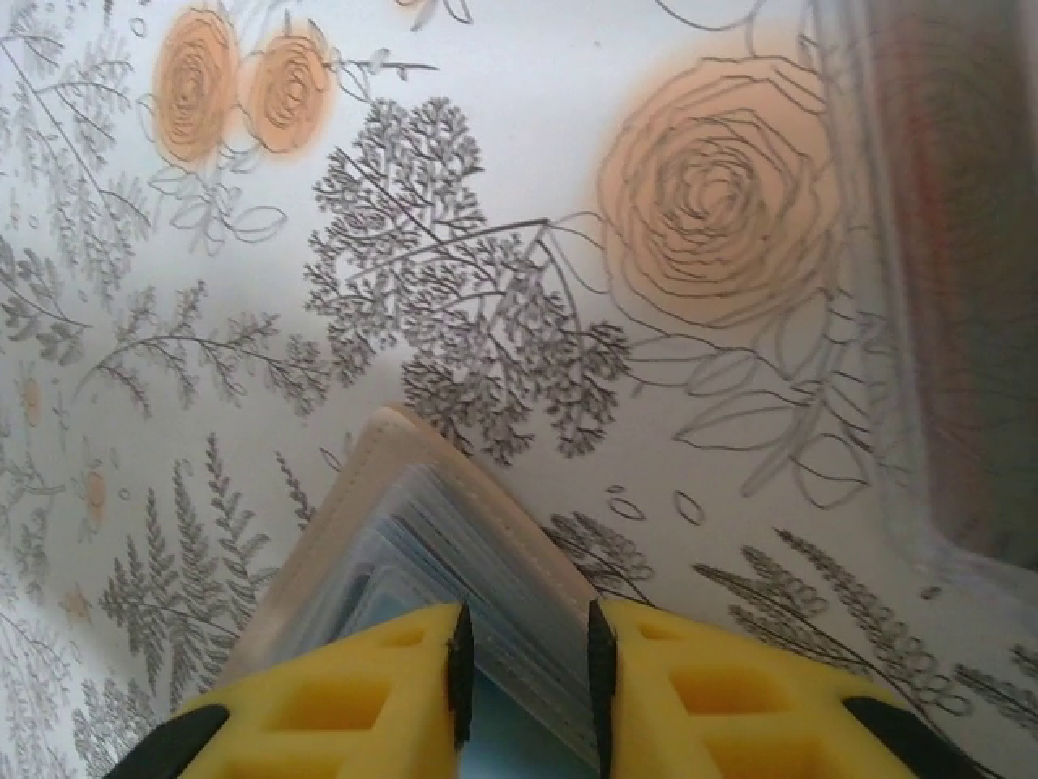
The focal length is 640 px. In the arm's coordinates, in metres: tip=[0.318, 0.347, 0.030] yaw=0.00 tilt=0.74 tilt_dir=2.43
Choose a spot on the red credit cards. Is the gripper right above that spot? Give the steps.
Red credit cards: pixel (957, 228)
Spot straight below the gripper: (574, 607)
Gap right in the picture ~ 0.053 m
Gap up in the picture ~ 0.054 m
Picture right, in the arm's axes = (cos(yaw), sin(yaw)) = (cos(0.00), sin(0.00)) = (1.000, 0.000)
Picture up, in the arm's axes = (-sin(yaw), cos(yaw)) = (0.000, 1.000)
Move = gap right * picture right + gap up * picture up = 0.053 * (1.000, 0.000) + 0.054 * (0.000, 1.000) = (0.053, 0.054) m
Target = tip + move = (0.318, 0.347) + (0.053, 0.054) = (0.371, 0.401) m
Length of the move = sqrt(0.053**2 + 0.054**2) = 0.076 m
Lined up (within 0.02 m)? 0.076 >= 0.02, so no
